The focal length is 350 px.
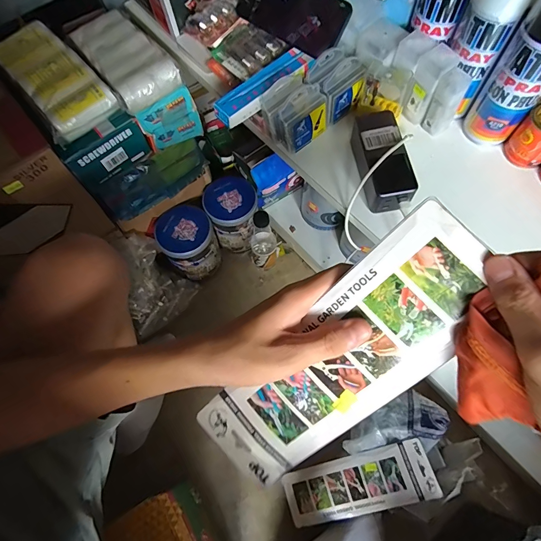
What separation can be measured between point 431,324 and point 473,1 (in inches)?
15.60

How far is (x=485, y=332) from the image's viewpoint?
0.206m

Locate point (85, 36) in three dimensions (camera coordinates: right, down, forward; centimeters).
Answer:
(-29.8, -37.5, 55.6)

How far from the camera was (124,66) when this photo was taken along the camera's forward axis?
1.673ft

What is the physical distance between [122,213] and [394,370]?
0.559 m

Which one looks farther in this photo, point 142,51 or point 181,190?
point 181,190

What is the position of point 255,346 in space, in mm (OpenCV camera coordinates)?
(-11, 54, 247)

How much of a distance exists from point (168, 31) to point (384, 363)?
665 millimetres

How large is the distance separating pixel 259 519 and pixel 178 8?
90.3 cm

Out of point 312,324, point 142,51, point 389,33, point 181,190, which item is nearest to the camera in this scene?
point 312,324

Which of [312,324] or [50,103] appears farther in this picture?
[50,103]

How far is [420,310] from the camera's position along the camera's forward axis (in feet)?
0.761

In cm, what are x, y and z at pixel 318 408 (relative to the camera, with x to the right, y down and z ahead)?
(3.8, 10.9, 27.5)

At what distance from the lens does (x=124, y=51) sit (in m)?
0.522

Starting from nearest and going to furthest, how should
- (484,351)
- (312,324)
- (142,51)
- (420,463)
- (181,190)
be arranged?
(484,351) < (312,324) < (142,51) < (420,463) < (181,190)

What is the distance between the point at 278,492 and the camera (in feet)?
2.176

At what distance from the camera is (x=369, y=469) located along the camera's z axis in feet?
1.991

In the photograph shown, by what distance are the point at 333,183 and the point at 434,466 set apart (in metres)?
0.506

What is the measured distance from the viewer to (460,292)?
0.222m

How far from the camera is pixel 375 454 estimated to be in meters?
0.610

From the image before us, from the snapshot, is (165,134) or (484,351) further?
(165,134)

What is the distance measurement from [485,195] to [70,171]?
0.590 m

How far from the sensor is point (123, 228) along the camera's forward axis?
0.676 m
